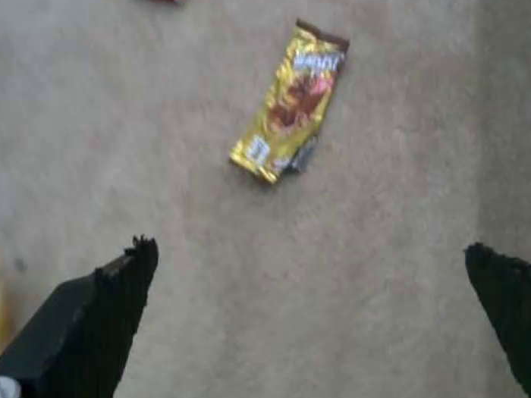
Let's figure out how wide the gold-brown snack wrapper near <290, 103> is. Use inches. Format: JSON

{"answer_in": 2.9}

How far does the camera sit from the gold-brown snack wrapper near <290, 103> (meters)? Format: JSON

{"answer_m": 0.444}

